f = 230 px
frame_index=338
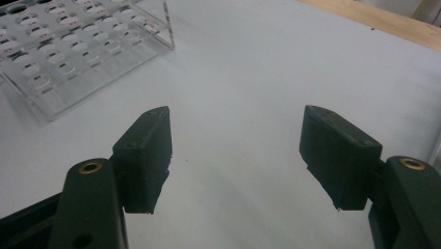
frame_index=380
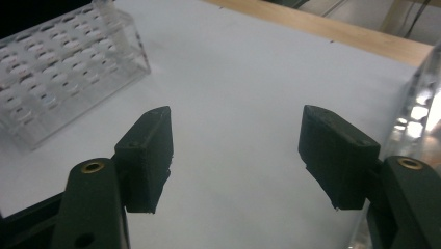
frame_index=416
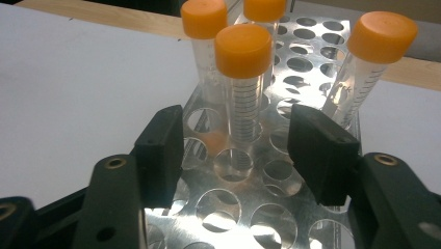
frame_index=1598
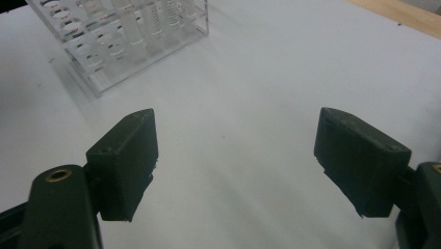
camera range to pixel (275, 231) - 6.4 inches.
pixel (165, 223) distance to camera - 6.6 inches.
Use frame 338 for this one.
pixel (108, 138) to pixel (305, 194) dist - 6.7 inches.
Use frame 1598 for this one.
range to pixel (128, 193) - 2.9 inches.
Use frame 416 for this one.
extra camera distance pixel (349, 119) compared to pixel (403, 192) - 1.9 inches.
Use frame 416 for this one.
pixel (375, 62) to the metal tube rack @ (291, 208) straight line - 2.7 inches.
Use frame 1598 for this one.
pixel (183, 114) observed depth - 8.7 inches.
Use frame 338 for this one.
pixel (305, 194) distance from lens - 6.5 inches.
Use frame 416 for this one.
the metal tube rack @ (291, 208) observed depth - 3.8 inches.
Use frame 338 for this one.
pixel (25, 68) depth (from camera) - 7.8 inches.
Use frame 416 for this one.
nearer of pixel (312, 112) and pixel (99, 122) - Pixel (312, 112).
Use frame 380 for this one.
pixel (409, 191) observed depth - 2.2 inches.
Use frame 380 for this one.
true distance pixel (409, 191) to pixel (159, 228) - 6.3 inches.
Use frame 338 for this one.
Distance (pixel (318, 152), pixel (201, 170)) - 4.2 inches.
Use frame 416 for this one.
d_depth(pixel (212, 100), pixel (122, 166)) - 2.7 inches.
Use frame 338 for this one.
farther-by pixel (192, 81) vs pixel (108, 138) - 1.5 inches.
